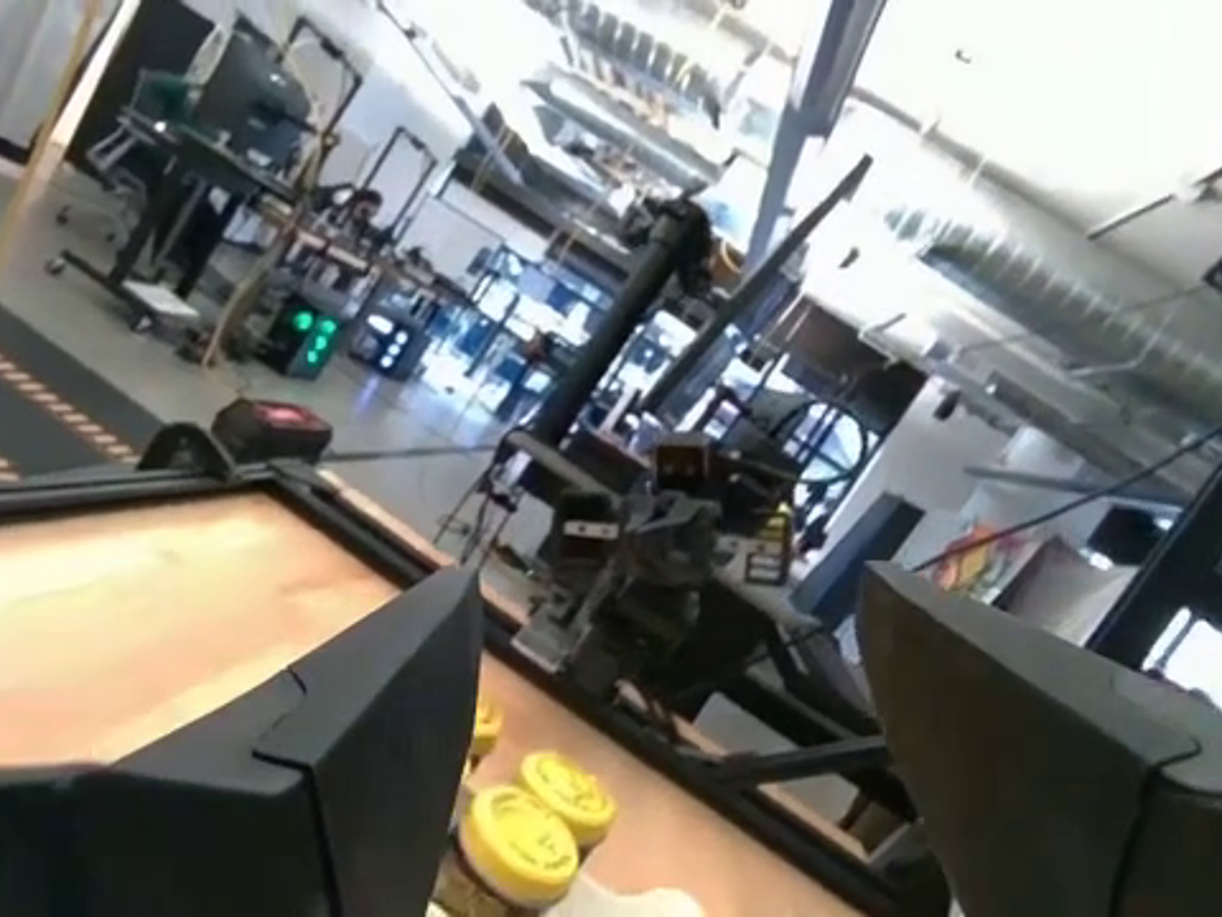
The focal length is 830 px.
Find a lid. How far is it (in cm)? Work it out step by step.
Position in the image: (553, 778)
Edges: (532, 754), (608, 830)
Apparent size = √((608 − 532)² + (830 − 754)²) = 107 px
Physical size ≈ 4.6 cm
Depth = focal length × physical size / apparent size = 830 × 4.6 / 107 = 35.7 cm
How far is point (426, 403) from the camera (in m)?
5.50
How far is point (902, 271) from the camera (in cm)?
518.0
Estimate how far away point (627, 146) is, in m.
5.51
